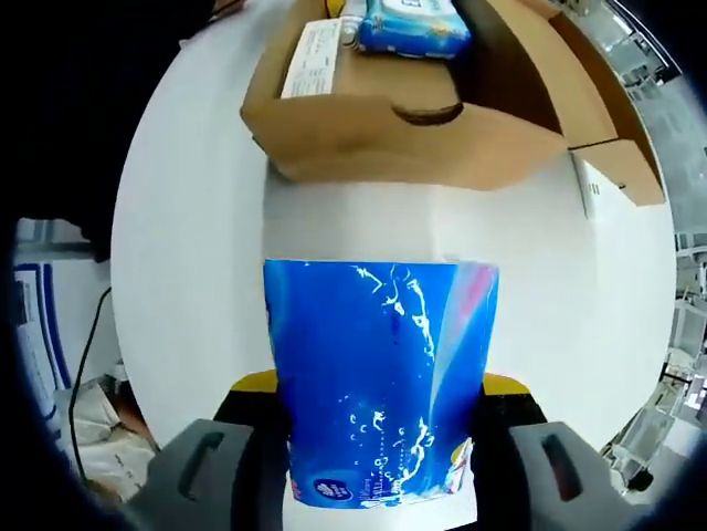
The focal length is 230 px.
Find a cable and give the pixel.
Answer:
[81, 368]

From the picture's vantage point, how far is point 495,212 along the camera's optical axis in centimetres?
16.6

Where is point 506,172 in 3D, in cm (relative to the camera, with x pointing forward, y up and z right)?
(12.4, 6.4, 8.9)

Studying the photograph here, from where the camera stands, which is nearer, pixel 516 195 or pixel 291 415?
pixel 291 415

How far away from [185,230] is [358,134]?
177mm

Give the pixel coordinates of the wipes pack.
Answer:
(414,22)

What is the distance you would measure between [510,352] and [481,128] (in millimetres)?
174

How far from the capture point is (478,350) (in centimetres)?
7.3

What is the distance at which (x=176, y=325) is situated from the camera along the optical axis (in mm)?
162

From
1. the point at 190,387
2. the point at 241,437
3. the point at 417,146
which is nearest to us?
the point at 241,437

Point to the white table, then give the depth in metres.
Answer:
(188, 245), 0.162 metres

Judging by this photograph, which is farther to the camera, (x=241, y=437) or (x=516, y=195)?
(x=516, y=195)

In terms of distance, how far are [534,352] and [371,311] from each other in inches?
7.60

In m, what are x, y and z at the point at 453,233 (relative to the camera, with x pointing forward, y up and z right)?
(0.165, 0.027, 0.063)

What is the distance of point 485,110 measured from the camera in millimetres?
71

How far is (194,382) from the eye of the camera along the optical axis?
0.162 m

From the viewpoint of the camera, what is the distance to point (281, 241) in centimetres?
16.3

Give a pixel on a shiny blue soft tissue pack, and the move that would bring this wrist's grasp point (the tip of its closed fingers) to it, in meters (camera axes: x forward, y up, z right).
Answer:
[381,377], offset (-0.061, 0.022, -0.008)

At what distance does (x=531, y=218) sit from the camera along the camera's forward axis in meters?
0.166

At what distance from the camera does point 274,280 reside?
0.072m

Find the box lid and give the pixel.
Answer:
(574, 87)

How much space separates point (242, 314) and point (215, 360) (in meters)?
0.057
